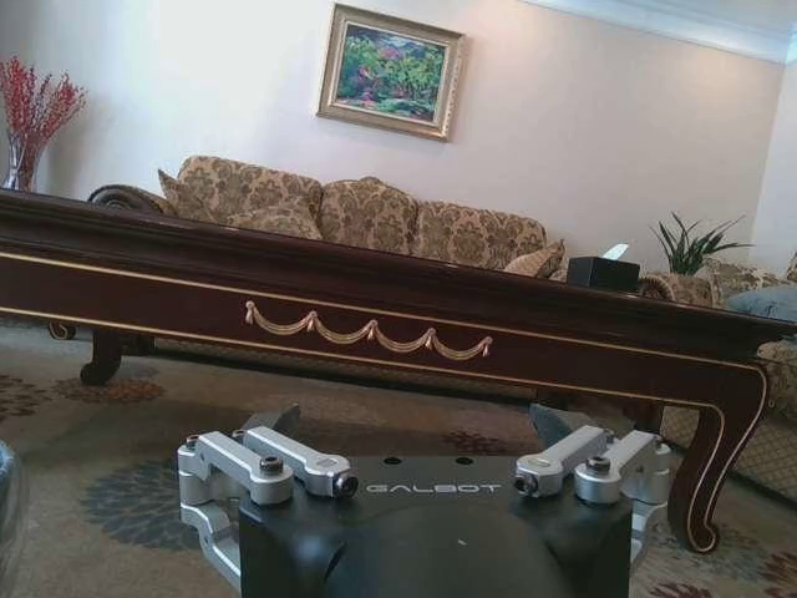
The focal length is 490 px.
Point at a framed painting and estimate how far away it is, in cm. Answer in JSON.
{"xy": [391, 74], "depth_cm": 289.2}
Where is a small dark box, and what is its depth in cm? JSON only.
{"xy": [595, 273], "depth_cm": 112.6}
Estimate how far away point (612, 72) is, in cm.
306.5
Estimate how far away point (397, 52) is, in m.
2.885
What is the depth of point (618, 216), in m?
3.112
